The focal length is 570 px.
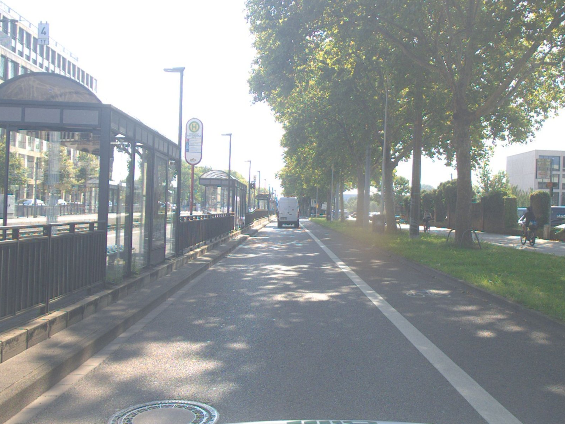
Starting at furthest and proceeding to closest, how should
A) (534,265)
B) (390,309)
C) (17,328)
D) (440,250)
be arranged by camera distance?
(440,250) → (534,265) → (390,309) → (17,328)

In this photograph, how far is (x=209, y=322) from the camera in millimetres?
7662

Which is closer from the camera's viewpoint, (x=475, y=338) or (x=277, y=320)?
(x=475, y=338)

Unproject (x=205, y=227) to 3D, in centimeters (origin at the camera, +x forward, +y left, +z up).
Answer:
(1851, 248, -47)

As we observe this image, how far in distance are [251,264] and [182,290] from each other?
17.1ft

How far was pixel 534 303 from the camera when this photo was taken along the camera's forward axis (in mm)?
8308

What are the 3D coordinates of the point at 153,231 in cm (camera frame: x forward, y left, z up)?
(1121, 252, -36)

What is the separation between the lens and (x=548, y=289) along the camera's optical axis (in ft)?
33.2

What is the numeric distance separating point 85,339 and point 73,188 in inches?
2862

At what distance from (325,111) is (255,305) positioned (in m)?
32.1

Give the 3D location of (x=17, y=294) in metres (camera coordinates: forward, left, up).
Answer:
(5.52, 2.52, -0.74)

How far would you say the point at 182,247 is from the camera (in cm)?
1442

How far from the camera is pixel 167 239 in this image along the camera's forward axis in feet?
40.6

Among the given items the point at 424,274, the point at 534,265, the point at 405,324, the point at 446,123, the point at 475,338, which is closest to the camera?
the point at 475,338

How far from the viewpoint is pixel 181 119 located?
14.9 m

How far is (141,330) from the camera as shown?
725 centimetres

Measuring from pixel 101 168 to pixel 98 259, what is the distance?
4.23ft

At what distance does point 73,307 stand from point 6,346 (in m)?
1.72

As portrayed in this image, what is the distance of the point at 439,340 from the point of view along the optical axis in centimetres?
663

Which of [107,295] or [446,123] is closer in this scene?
[107,295]

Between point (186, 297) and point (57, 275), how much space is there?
3407mm

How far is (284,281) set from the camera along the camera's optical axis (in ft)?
39.5

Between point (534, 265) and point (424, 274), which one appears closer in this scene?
point (424, 274)
